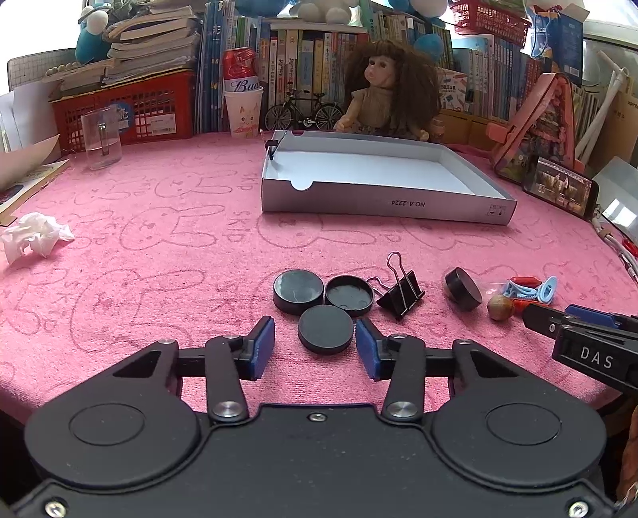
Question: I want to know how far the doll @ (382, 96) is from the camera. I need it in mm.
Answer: about 498 mm

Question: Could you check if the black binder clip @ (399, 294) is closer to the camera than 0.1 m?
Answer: nope

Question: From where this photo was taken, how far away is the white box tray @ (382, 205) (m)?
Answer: about 0.294 m

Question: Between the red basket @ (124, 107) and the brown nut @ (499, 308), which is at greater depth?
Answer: the red basket

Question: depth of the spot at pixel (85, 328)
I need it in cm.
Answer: about 15.3 cm

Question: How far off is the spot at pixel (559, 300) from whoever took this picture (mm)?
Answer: about 210 mm

